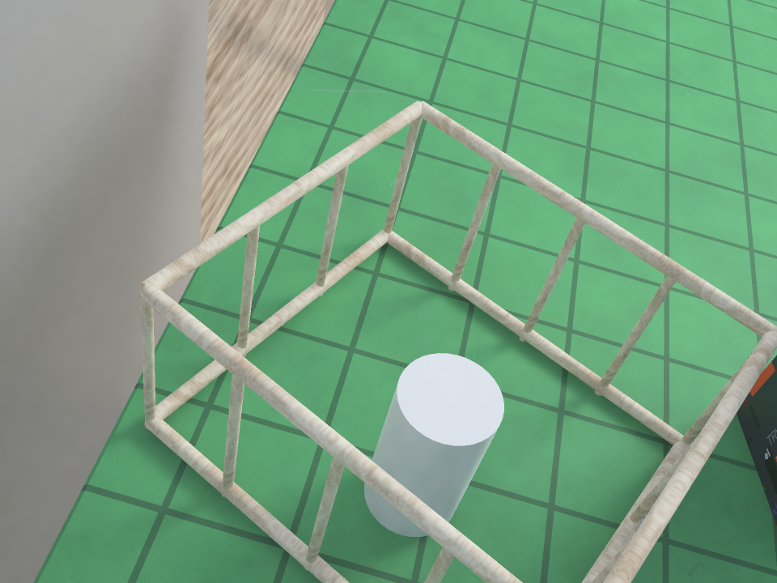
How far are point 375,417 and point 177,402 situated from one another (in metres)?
0.090

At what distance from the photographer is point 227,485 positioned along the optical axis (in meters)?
0.364

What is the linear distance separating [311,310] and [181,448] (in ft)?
0.340

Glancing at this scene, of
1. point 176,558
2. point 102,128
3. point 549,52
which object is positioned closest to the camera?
point 176,558

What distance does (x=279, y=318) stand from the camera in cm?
43.0

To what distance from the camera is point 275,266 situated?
1.513ft

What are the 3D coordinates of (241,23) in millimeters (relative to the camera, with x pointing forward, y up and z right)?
(1962, 593, -326)

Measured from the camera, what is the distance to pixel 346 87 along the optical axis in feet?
1.879

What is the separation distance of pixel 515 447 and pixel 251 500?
127mm

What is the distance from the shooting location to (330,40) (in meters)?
0.603

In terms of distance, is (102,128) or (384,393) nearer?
(384,393)

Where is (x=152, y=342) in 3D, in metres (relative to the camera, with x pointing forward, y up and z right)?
(0.341, -0.019, -0.091)

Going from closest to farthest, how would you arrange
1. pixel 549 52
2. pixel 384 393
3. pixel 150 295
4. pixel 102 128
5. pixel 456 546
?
1. pixel 456 546
2. pixel 150 295
3. pixel 384 393
4. pixel 549 52
5. pixel 102 128

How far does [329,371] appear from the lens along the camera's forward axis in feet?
1.393

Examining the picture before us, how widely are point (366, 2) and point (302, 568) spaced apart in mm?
429

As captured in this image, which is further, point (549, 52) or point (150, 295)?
point (549, 52)

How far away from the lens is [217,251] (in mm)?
338

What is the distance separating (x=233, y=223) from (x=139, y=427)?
0.350 feet

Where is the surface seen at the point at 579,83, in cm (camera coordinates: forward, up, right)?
(62.5, 14.7, 13.5)

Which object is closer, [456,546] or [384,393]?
[456,546]

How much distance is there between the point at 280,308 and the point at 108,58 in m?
0.441

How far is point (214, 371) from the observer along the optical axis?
0.403 meters

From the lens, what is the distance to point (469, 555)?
0.273m
